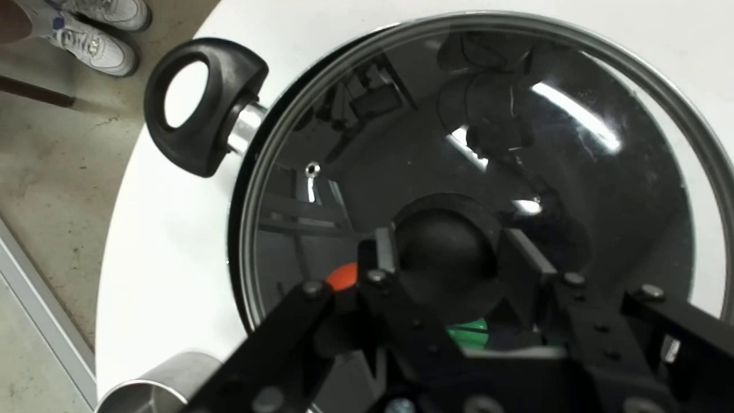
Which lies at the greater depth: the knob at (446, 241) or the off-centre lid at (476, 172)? the off-centre lid
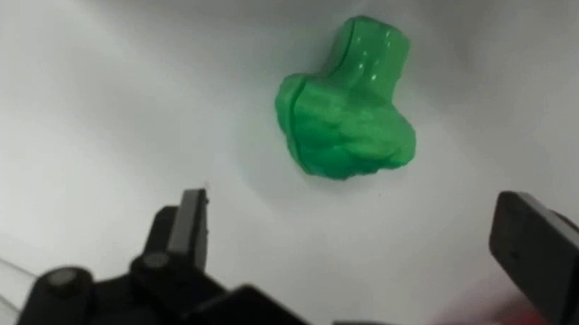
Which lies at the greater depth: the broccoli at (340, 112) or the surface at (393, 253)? the surface at (393, 253)
